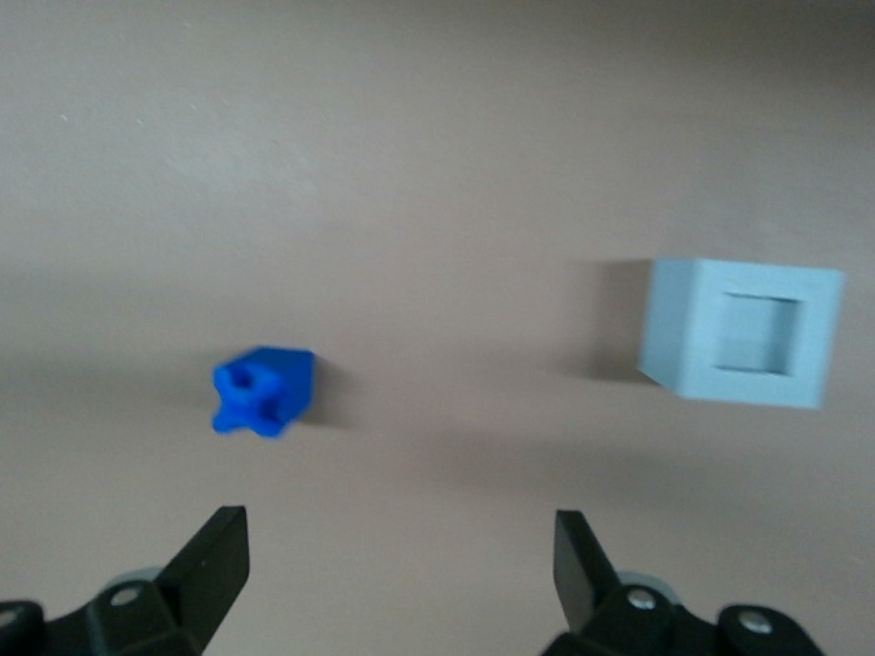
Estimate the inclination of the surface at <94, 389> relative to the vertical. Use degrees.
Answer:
90°
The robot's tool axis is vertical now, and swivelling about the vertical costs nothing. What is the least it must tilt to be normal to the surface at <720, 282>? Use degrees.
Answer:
18°
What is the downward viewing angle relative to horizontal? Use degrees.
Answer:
82°
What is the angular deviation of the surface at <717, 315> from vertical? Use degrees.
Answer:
85°
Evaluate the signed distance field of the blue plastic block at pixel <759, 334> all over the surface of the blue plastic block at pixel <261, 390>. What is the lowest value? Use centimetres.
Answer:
25.4cm
